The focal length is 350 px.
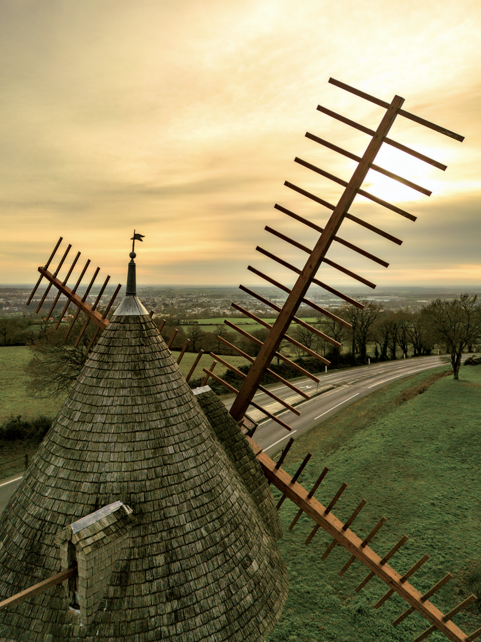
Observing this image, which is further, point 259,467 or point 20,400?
point 20,400

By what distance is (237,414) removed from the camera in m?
9.26

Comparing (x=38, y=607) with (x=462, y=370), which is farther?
(x=462, y=370)

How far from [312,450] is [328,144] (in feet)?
83.4

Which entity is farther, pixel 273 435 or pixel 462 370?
pixel 462 370

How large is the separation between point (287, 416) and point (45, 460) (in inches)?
1416

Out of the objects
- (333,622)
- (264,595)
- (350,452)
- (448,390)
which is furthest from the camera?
(448,390)

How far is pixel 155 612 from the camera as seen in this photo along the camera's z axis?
16.2 ft

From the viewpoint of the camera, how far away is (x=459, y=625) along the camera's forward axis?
12.1m

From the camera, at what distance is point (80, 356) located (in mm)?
30438

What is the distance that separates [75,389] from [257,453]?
15.7ft

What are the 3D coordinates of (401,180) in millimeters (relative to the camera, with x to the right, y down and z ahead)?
(3481, -3031, 7473)

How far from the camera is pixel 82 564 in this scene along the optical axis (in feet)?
14.9

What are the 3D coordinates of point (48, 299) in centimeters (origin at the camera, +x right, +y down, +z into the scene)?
(-639, -72, 1153)

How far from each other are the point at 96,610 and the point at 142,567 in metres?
0.77

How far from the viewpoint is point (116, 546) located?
4.94 meters

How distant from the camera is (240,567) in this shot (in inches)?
228

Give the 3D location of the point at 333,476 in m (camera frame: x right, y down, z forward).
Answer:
(6.30, 10.49, 23.36)

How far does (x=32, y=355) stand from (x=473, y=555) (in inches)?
2013

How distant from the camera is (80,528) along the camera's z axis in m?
4.68

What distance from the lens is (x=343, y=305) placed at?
62.4 metres

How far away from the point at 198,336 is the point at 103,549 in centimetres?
4220

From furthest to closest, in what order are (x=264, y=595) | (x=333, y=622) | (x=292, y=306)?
1. (x=333, y=622)
2. (x=292, y=306)
3. (x=264, y=595)
